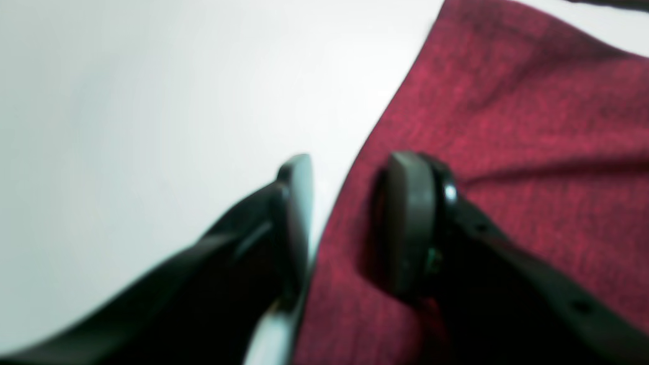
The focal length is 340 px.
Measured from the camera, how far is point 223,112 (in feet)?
0.479

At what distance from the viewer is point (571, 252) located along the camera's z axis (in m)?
0.105

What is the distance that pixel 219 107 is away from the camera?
14.7cm

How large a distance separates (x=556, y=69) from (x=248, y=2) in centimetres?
14.1

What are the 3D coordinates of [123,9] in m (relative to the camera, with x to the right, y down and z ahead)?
(-0.097, -0.084, 0.176)

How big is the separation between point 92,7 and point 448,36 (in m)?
0.174

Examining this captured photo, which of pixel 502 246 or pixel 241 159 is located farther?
pixel 241 159

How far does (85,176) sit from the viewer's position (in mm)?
144

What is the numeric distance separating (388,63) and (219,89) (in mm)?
73

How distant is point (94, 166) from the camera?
0.477 ft

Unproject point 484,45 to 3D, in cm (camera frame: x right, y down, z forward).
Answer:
(6.8, -5.8, 14.0)

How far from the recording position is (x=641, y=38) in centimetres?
13.4

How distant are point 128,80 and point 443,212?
14.8 centimetres

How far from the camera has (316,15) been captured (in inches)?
6.19

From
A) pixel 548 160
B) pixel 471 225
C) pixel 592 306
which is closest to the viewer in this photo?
pixel 592 306

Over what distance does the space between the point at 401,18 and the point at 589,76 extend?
0.273 feet

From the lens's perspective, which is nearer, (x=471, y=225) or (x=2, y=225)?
(x=471, y=225)

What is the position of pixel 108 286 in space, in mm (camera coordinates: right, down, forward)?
(-77, 37, 126)

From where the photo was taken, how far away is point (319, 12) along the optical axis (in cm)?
15.7

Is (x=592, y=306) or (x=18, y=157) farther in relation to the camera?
(x=18, y=157)

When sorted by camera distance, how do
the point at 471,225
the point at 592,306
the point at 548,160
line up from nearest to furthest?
the point at 592,306 < the point at 471,225 < the point at 548,160

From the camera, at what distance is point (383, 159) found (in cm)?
13.0

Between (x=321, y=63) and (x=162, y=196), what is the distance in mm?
85
